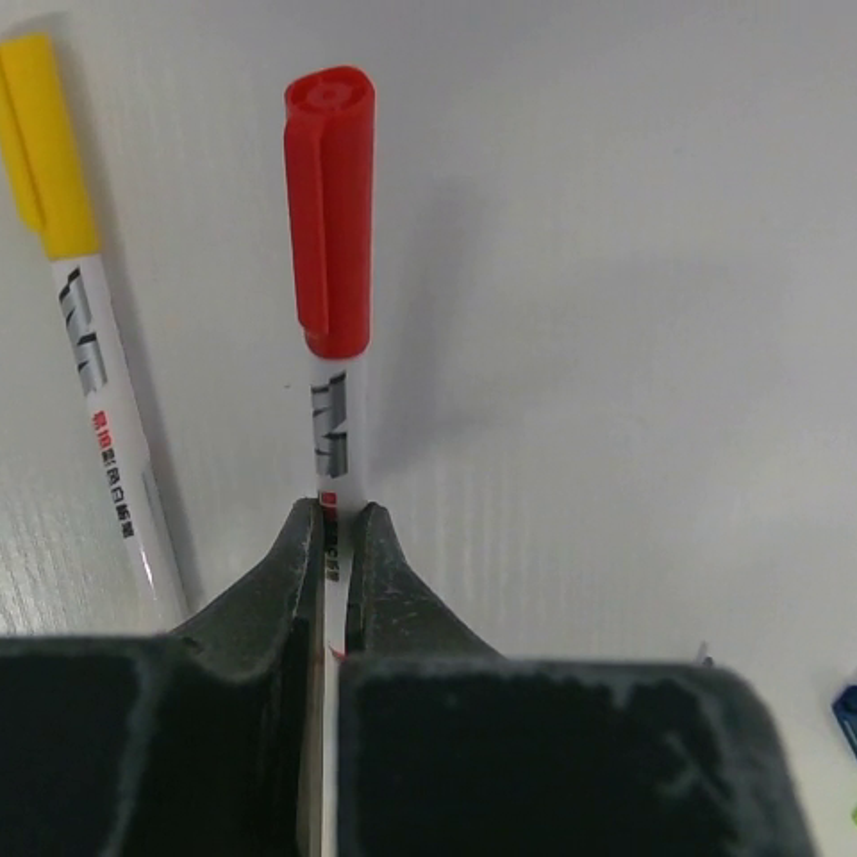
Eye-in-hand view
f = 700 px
Determine the physical width of the red pen cap.
11 mm
Give me the depth of the red pen cap.
88 mm
How long is the red pen cap at its longest point?
43 mm
Tell me how far into the scene the yellow-ended pen @ column 16, row 70 sits, measured from the camera.
128 mm
